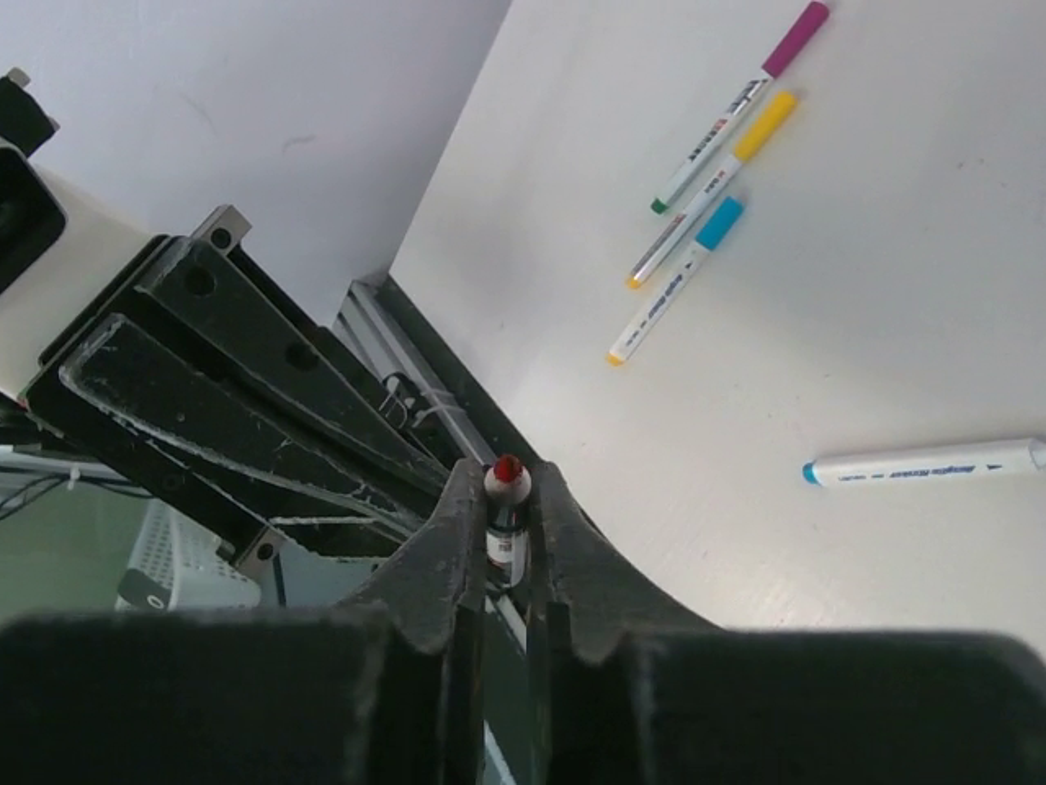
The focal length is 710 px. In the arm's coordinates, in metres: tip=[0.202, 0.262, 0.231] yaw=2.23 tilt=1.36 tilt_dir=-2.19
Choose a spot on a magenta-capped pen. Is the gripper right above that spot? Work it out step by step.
Magenta-capped pen: pixel (708, 146)
Where the gripper would land: (963, 541)
Gap right in the image ≈ -0.094 m
Gap up in the image ≈ 0.243 m
Image right, in the arm's axes = (cos(yaw), sin(yaw)) = (cos(2.23), sin(2.23)) = (-0.612, 0.790)
Image up, in the arm's axes = (-sin(yaw), cos(yaw)) = (-0.790, -0.612)
Move = gap right × image right + gap up × image up = -0.094 × (-0.612, 0.790) + 0.243 × (-0.790, -0.612) = (-0.134, -0.223) m
Target = tip + move = (0.202, 0.262) + (-0.134, -0.223) = (0.068, 0.039) m
Distance to move = √((-0.134)² + (-0.223)²) = 0.260 m
Lined up (within 0.02 m)? 0.260 ≥ 0.02, so no
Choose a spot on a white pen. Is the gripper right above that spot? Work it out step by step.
White pen: pixel (728, 213)
Where the gripper would land: (963, 541)
Gap right in the image ≈ -0.087 m
Gap up in the image ≈ 0.193 m
Image right, in the arm's axes = (cos(yaw), sin(yaw)) = (cos(2.23), sin(2.23)) = (-0.612, 0.790)
Image up, in the arm's axes = (-sin(yaw), cos(yaw)) = (-0.790, -0.612)
Move = gap right × image right + gap up × image up = -0.087 × (-0.612, 0.790) + 0.193 × (-0.790, -0.612) = (-0.099, -0.187) m
Target = tip + move = (0.202, 0.262) + (-0.099, -0.187) = (0.103, 0.075) m
Distance to move = √((-0.099)² + (-0.187)²) = 0.212 m
Lined up (within 0.02 m)? 0.212 ≥ 0.02, so no
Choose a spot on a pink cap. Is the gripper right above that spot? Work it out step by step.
Pink cap: pixel (804, 33)
Where the gripper would land: (963, 541)
Gap right in the image ≈ -0.028 m
Gap up in the image ≈ 0.279 m
Image right, in the arm's axes = (cos(yaw), sin(yaw)) = (cos(2.23), sin(2.23)) = (-0.612, 0.790)
Image up, in the arm's axes = (-sin(yaw), cos(yaw)) = (-0.790, -0.612)
Move = gap right × image right + gap up × image up = -0.028 × (-0.612, 0.790) + 0.279 × (-0.790, -0.612) = (-0.203, -0.193) m
Target = tip + move = (0.202, 0.262) + (-0.203, -0.193) = (-0.001, 0.069) m
Distance to move = √((-0.203)² + (-0.193)²) = 0.280 m
Lined up (within 0.02 m)? 0.280 ≥ 0.02, so no
